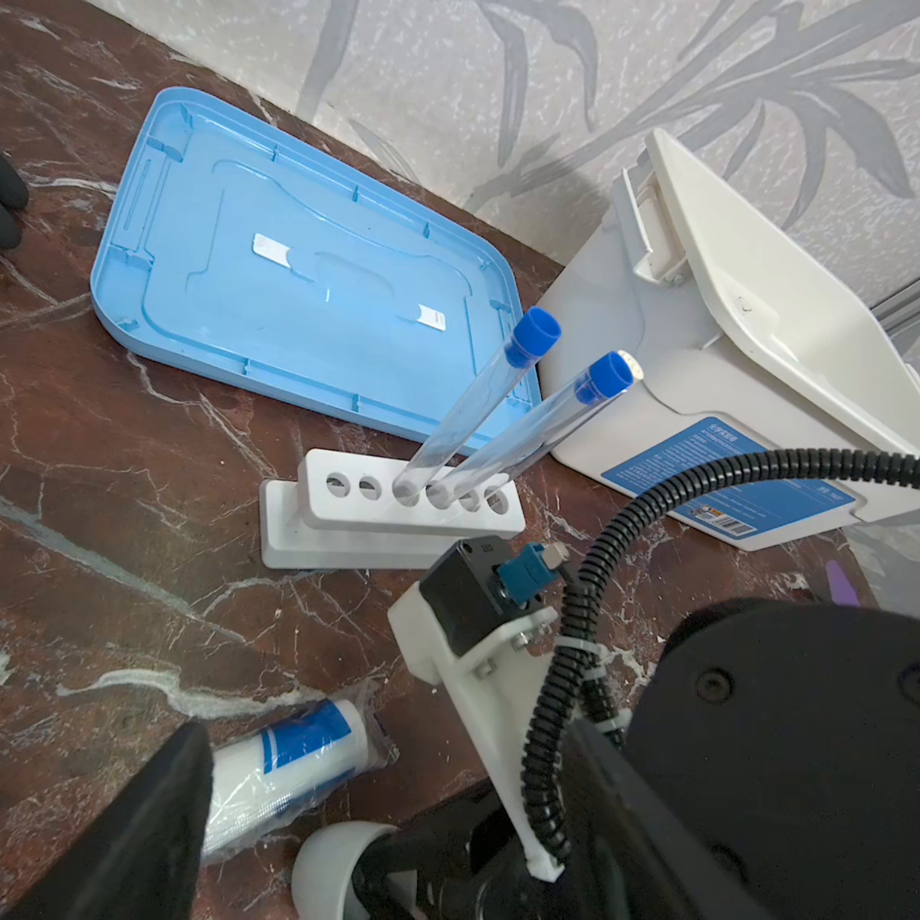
1. Shove the white roll toward the blue lid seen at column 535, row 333: does it go left or right in this picture?
1) left 2) right
2
2. After a horizontal mirror of the image, is the white roll found to the left or right of the blue lid?
1) right 2) left
1
